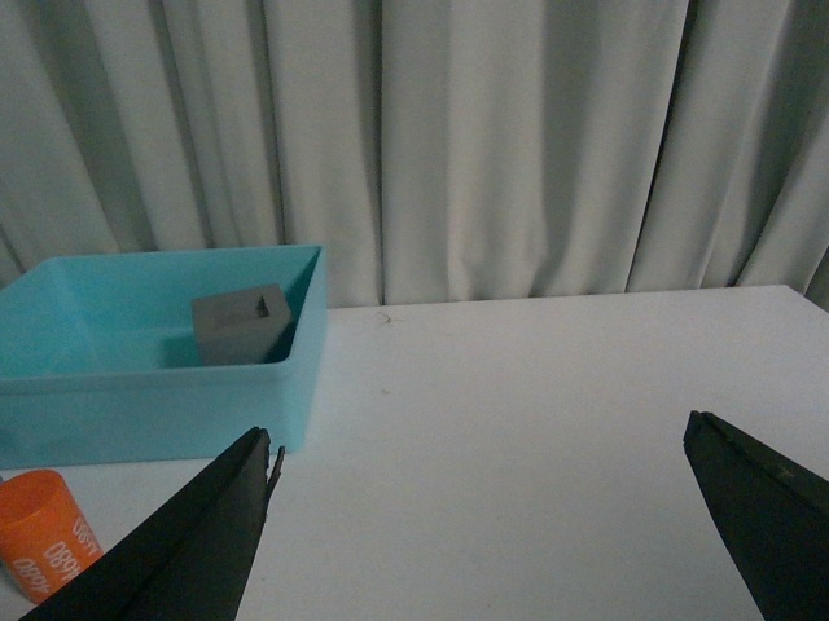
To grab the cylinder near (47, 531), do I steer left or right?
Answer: Left
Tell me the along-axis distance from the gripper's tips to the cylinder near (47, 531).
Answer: 13.0 cm
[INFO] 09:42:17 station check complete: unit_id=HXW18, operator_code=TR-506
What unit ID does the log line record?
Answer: The log line records the unit ID as HXW18.
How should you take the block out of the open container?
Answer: Reach in from above, grip opposite sides of the block and lift it straight up so it clears the walls.
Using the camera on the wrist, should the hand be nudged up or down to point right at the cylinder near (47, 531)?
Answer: Down
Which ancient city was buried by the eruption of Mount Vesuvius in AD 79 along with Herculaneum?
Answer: Pompeii was buried along with Herculaneum when Mount Vesuvius erupted in AD 79.
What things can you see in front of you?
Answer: Teal bin, grey block, orange cylinder, white table, pale curtains
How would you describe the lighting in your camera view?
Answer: Dim and fairly soft
